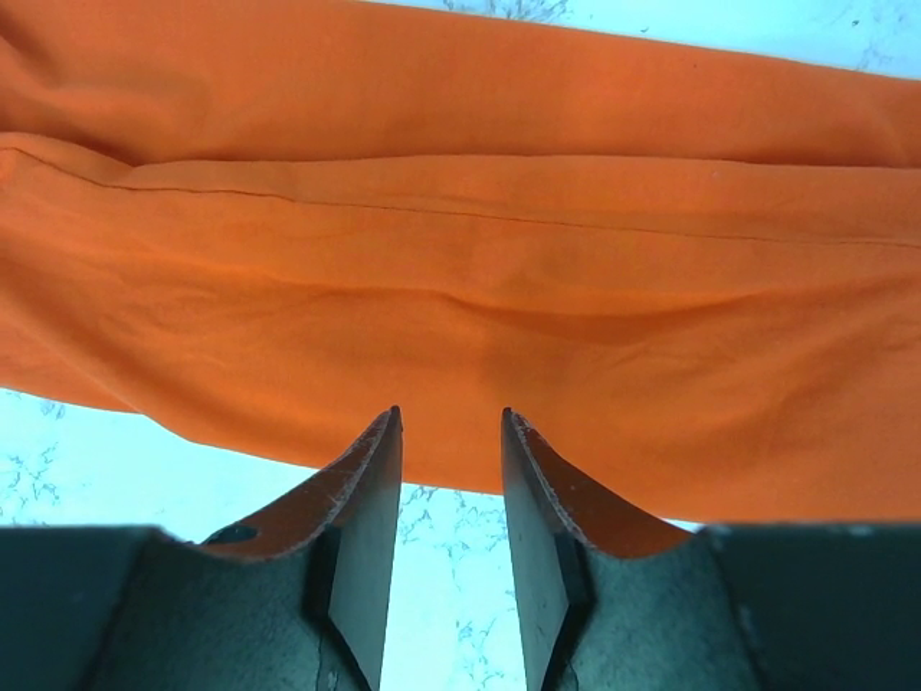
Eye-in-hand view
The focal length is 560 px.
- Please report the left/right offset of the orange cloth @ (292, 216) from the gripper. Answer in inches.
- 2.1 in left
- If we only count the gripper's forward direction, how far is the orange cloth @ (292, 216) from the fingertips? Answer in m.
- 0.076 m
